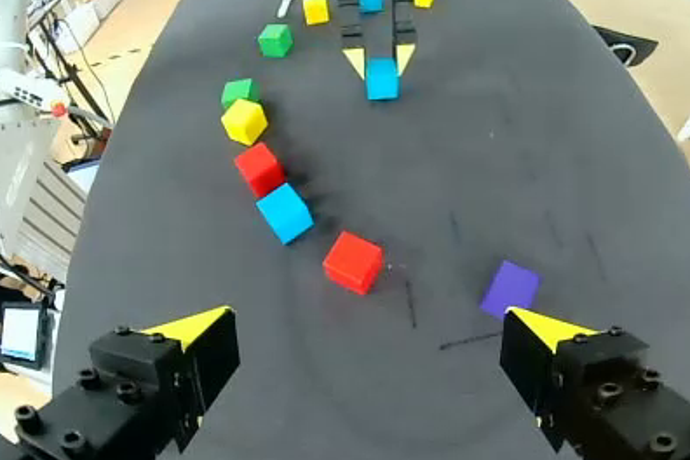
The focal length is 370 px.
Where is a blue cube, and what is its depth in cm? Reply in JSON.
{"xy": [284, 206], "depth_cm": 27.2}
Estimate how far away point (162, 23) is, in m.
2.021
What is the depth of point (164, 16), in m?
2.086
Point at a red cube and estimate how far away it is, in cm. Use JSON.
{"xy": [354, 262], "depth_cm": 24.6}
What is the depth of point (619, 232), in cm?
27.8
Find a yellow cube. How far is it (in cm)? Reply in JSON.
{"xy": [244, 119], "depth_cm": 32.6}
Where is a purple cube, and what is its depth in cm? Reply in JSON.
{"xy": [513, 288], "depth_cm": 22.9}
